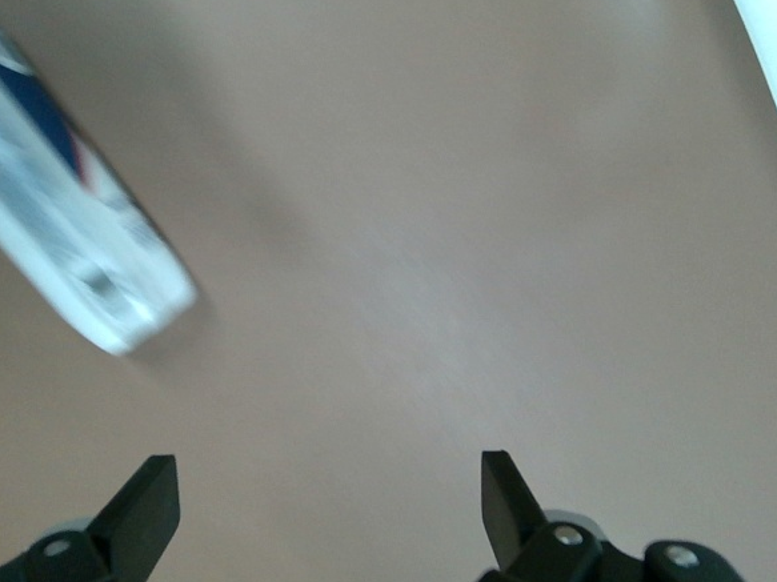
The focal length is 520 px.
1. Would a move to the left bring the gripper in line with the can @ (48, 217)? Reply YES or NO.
YES
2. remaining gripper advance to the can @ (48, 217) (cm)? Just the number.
12.7
